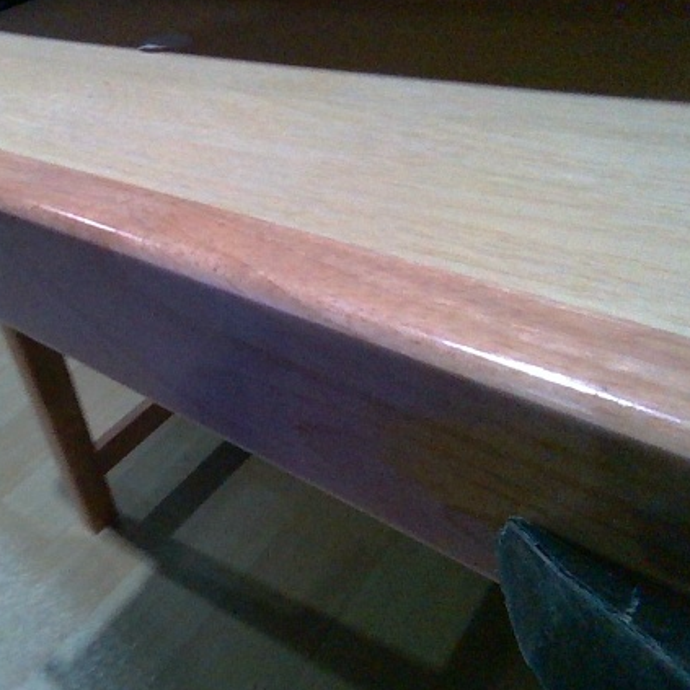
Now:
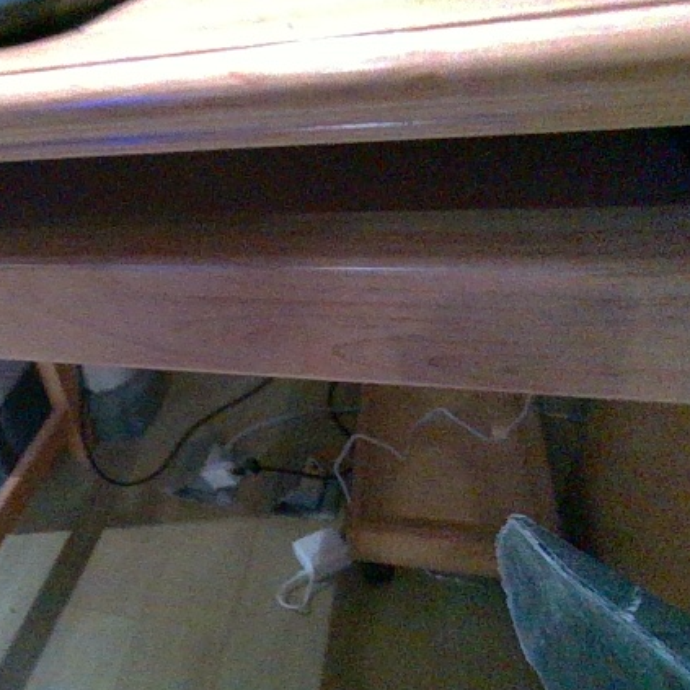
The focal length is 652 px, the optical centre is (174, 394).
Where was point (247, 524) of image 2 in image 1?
hidden
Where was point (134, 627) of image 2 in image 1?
[295, 509]
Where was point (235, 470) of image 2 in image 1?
hidden
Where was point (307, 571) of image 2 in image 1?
hidden
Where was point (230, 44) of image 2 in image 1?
out of view
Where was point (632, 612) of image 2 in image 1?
on the gripper
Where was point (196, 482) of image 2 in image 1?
hidden
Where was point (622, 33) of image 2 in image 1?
out of view
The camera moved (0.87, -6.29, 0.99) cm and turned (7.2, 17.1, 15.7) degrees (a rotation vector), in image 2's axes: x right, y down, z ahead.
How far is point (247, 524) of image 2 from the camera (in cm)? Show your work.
Match in image 1: hidden, so can't triangulate
Depth ~ 104.0 cm
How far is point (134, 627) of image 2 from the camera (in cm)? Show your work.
Match in image 1: (295, 509)
Lens distortion: small
Without the rotation = (295, 509) rotated by (-7.2, -17.1, -15.7) degrees = (140, 581)
Disparity in y = 581 - 627 = -46 px
Pixels from centre = 581 - 394 = 187 px
Depth = (focal length * move down - pixels from centre * move ahead) / disparity = (652 * (-6.29) - 187 * 0.99) / (-46) = (-4101.08 - 185.13) / (-46) = -4286.21 / (-46) = 93.2 cm
